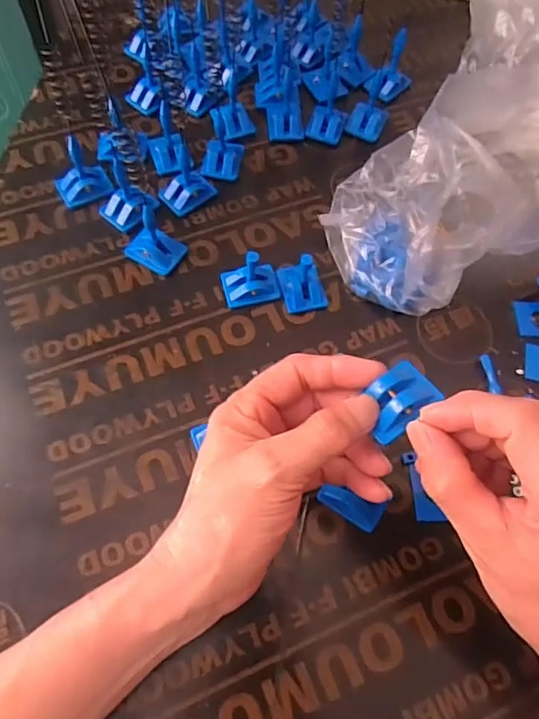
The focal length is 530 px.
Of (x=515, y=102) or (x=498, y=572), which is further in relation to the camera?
(x=515, y=102)

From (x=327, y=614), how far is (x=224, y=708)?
0.082 meters

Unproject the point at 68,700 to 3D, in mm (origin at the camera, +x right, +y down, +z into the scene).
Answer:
(-95, 161, 251)

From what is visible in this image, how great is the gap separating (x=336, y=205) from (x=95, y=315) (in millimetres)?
219

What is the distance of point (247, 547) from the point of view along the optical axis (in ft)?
0.830

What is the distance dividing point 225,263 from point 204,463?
0.227 meters

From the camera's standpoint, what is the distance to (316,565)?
35.2 centimetres

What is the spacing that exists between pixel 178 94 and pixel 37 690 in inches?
19.67

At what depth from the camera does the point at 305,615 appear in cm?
34.2

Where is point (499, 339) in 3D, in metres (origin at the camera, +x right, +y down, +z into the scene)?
(0.190, -0.016, 0.437)

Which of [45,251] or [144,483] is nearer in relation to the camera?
[144,483]

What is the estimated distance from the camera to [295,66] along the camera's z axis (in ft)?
1.860

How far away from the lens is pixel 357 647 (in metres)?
0.336

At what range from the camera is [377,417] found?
0.954ft

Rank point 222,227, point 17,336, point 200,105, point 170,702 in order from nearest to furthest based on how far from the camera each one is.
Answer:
point 170,702, point 17,336, point 222,227, point 200,105

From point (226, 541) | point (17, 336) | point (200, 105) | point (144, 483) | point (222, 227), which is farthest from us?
point (200, 105)

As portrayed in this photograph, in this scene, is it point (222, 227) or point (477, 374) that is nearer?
point (477, 374)

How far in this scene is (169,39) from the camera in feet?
1.737

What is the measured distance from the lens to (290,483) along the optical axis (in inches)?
10.30

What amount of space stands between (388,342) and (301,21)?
38.6cm

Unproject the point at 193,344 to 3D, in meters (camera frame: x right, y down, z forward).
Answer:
(-0.060, -0.011, 0.420)

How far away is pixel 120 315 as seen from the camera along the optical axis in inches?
16.81

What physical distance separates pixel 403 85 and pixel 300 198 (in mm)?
185
